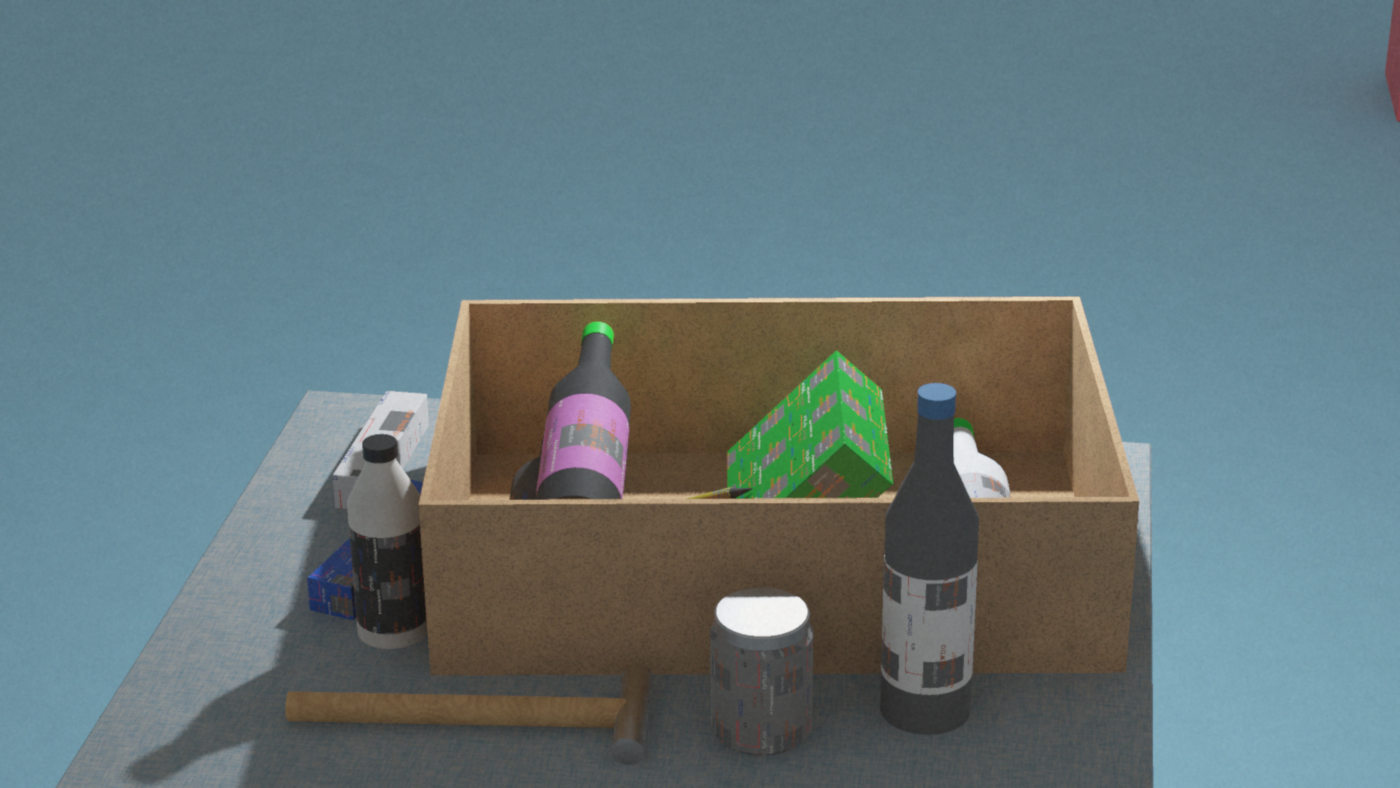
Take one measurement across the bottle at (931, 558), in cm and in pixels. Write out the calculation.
Actual size ≈ 7.5 cm
Edge pixels: (884, 557), (977, 560)
Apparent size = √((977 - 884)² + (560 - 557)²) = 93 px
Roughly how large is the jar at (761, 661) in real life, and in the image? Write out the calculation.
Actual size ≈ 13.6 cm
Edge pixels: (761, 588), (761, 755)
Apparent size = 755 - 588 = 167 px
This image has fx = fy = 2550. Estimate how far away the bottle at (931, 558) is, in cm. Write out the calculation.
Distance = focal length · actual size / apparent size = 2550 · 7.5 / 93 = 205.6 cm
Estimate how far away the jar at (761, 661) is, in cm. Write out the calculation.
Distance = focal length · actual size / apparent size = 2550 · 13.6 / 167 = 207.7 cm
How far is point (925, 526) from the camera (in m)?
2.034
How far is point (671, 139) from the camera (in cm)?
513.1
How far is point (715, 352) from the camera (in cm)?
249.9
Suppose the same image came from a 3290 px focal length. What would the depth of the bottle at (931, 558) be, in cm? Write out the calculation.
Distance = focal length · actual size / apparent size = 3290 · 7.5 / 93 = 265.3 cm
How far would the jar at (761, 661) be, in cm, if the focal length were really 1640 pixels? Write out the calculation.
Distance = focal length · actual size / apparent size = 1640 · 13.6 / 167 = 133.6 cm
